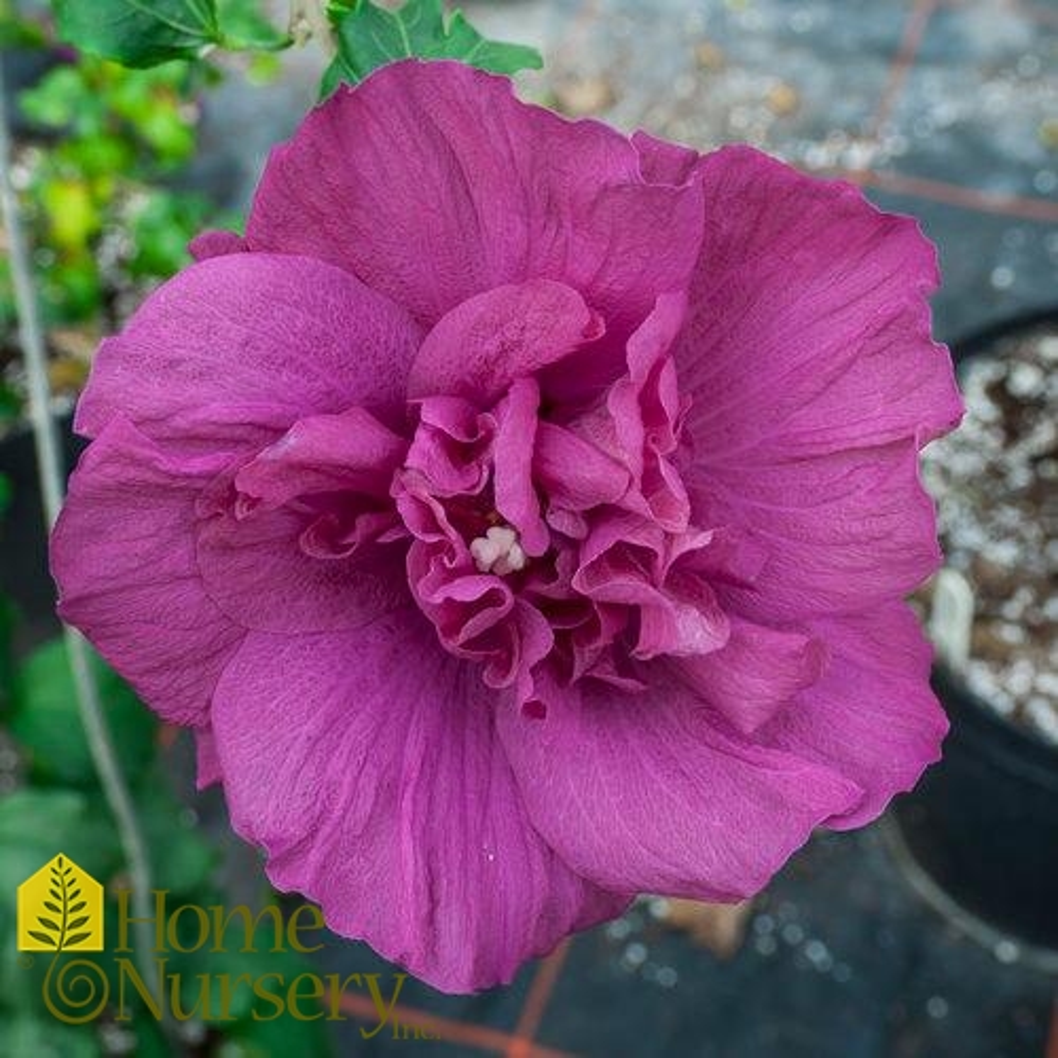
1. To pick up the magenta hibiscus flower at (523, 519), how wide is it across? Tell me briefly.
Just about 0.096 m.
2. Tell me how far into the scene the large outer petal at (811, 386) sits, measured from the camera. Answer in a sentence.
It's about 0.257 m away.
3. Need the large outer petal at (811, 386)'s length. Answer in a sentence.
I'd guess 0.050 m.
